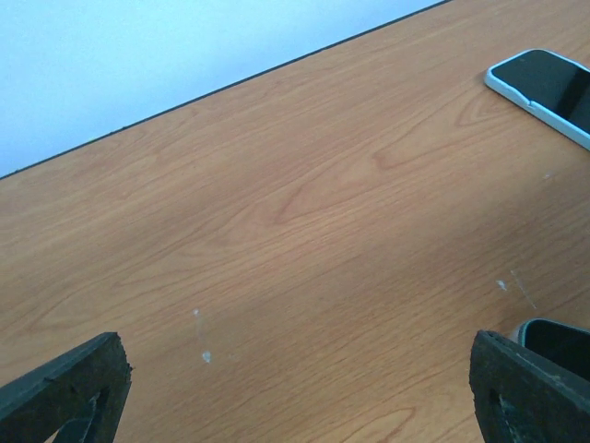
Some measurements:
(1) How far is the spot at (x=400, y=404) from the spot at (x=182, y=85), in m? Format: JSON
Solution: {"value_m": 0.399}
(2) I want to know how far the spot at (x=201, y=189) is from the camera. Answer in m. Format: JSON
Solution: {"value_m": 0.335}
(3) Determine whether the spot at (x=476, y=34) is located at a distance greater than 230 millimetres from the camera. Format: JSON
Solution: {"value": true}
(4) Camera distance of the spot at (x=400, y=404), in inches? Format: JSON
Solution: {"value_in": 8.3}
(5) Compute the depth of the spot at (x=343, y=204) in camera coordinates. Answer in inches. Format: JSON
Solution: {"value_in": 11.9}
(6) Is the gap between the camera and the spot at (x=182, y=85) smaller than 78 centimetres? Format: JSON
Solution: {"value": true}
